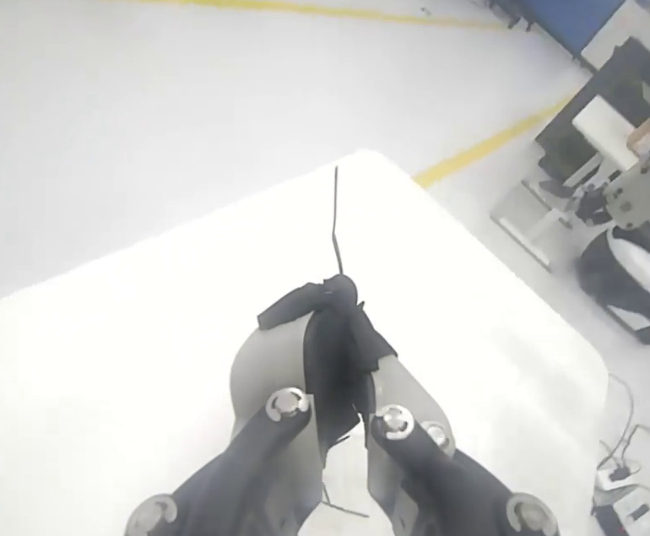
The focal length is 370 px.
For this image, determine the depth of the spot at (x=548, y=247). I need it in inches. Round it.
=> 91
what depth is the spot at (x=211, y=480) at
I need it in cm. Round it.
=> 7
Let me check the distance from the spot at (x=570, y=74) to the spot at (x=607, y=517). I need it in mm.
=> 5486
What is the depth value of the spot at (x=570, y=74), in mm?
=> 5034
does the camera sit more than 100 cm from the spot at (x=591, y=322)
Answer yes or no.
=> yes
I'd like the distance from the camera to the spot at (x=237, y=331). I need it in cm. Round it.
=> 39
